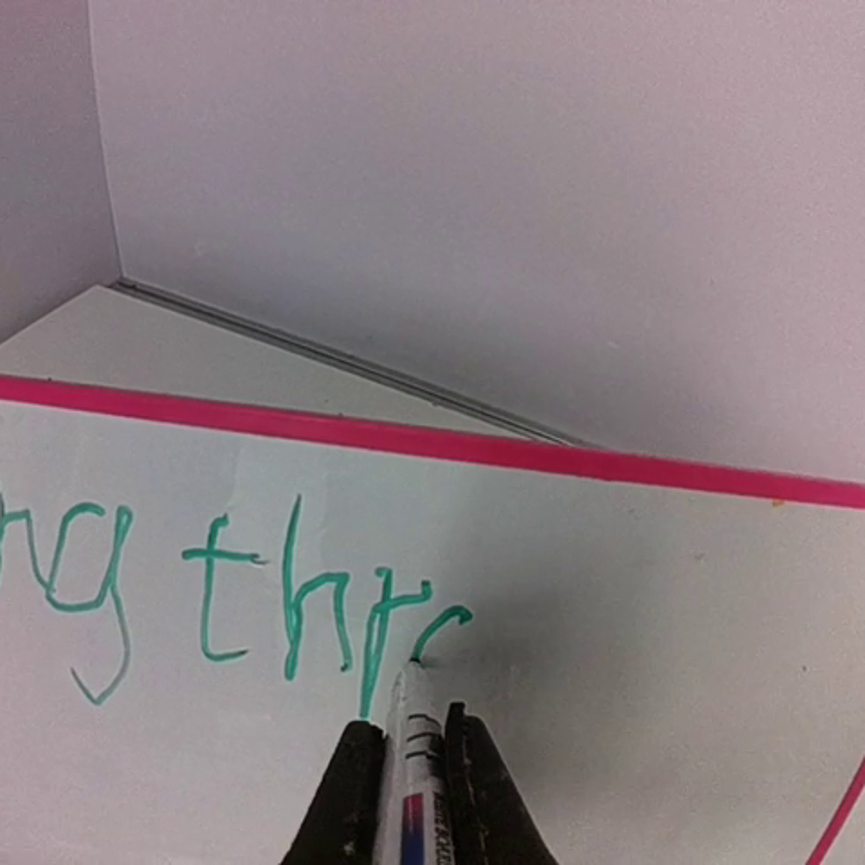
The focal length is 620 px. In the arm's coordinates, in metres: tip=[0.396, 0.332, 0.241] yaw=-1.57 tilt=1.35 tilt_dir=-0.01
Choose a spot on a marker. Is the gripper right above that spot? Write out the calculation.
Marker: at (413, 837)
Spot straight below the gripper: (424, 745)
Gap right in the image ≈ -0.003 m
Gap up in the image ≈ -0.022 m
Image right, in the arm's axes = (cos(yaw), sin(yaw)) = (cos(-1.57), sin(-1.57)) = (0.001, -1.000)
Image up, in the arm's axes = (-sin(yaw), cos(yaw)) = (1.000, 0.001)
Move = gap right · image right + gap up · image up = -0.003 · (0.001, -1.000) + (-0.022) · (1.000, 0.001) = (-0.022, 0.003) m
New position = tip + move = (0.396, 0.332) + (-0.022, 0.003) = (0.374, 0.335) m
Length of the move = √((-0.022)² + 0.003²) = 0.022 m
Lined up (within 0.02 m)? 0.022 ≥ 0.02, so no
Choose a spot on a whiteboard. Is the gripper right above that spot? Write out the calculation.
Whiteboard: at (145, 622)
Spot straight below the gripper: (424, 745)
Gap right in the image ≈ -0.065 m
Gap up in the image ≈ 0.037 m
Image right, in the arm's axes = (cos(yaw), sin(yaw)) = (cos(-1.57), sin(-1.57)) = (0.001, -1.000)
Image up, in the arm's axes = (-sin(yaw), cos(yaw)) = (1.000, 0.001)
Move = gap right · image right + gap up · image up = -0.065 · (0.001, -1.000) + 0.037 · (1.000, 0.001) = (0.037, 0.065) m
New position = tip + move = (0.396, 0.332) + (0.037, 0.065) = (0.433, 0.397) m
Length of the move = √(0.037² + 0.065²) = 0.075 m
Lined up (within 0.02 m)? 0.075 ≥ 0.02, so no
